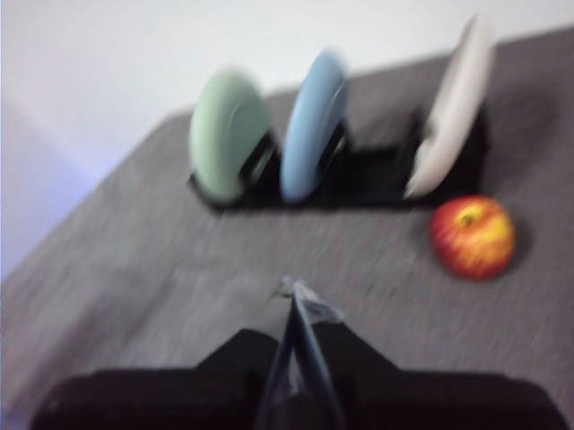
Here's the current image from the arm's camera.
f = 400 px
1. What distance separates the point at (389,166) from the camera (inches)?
The depth is 21.8 inches.
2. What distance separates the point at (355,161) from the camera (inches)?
The depth is 23.1 inches.
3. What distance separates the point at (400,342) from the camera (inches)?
The depth is 14.7 inches.
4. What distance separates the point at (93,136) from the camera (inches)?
The depth is 49.2 inches.
